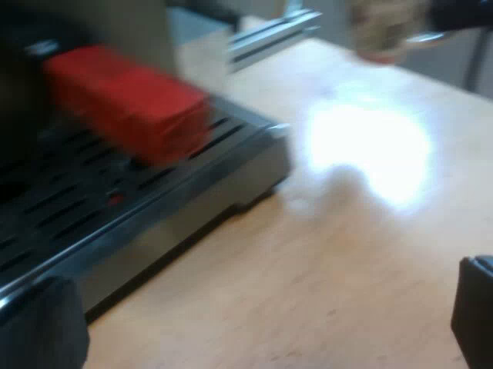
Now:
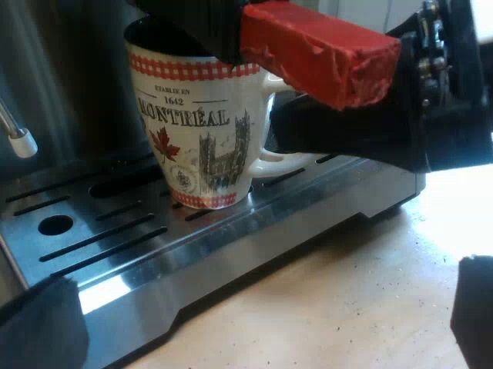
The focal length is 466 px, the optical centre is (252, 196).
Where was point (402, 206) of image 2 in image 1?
[276, 187]
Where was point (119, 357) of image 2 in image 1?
out of view
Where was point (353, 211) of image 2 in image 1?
[228, 203]
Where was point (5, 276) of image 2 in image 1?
out of view
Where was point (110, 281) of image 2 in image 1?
out of view
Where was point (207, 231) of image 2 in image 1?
[75, 254]
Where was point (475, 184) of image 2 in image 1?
[342, 155]
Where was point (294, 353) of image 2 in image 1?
[182, 356]
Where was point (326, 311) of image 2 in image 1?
[211, 307]
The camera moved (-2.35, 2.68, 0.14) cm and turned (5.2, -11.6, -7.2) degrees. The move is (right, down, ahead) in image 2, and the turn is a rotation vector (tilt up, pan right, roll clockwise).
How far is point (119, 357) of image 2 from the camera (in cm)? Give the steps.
Match in image 1: out of view, so can't triangulate
Depth ≈ 24.9 cm
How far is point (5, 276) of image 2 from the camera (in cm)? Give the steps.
Match in image 1: out of view, so can't triangulate
Depth ≈ 24.0 cm
